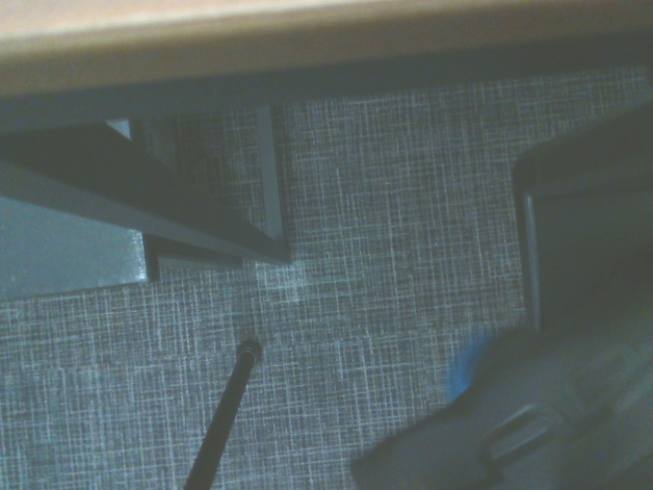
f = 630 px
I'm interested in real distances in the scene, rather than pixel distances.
(1) How far is the spot at (355, 125) located from the spot at (271, 443)?
Solution: 39.5 cm
(2) How far is the spot at (391, 197) located from the spot at (229, 456)?
Solution: 36.5 cm
(3) How far is the spot at (317, 268) located from the spot at (225, 177)?
Solution: 15.6 cm
(4) Depth of the spot at (391, 197) from the viewer?
Solution: 75.9 cm
(5) Find the depth of the spot at (355, 125).
Solution: 76.2 cm
(6) How far does the spot at (317, 268) lie from the point of view of this shot?
Solution: 75.9 cm
(7) How far back from the lens is the spot at (493, 173)?
Solution: 75.7 cm
(8) From where this photo was taken, how far away is the spot at (229, 456)?
Solution: 75.9 cm
